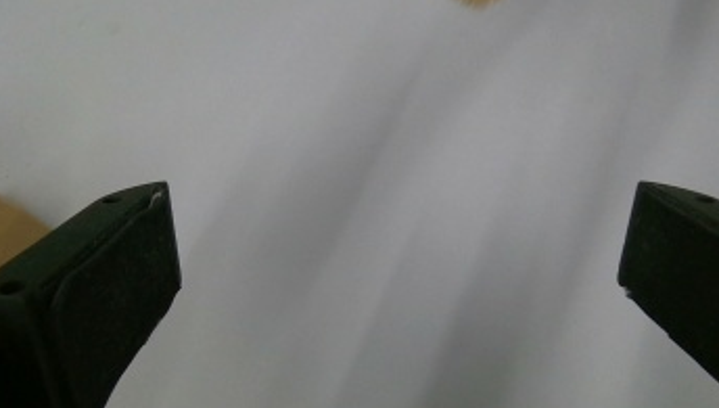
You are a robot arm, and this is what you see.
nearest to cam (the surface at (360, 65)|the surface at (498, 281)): The surface at (498, 281)
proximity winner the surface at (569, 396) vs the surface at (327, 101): The surface at (569, 396)
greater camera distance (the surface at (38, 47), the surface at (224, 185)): The surface at (38, 47)
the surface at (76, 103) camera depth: 201 mm
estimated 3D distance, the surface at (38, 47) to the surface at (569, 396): 266 mm
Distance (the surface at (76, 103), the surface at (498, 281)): 191 mm
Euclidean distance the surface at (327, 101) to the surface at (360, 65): 21 mm
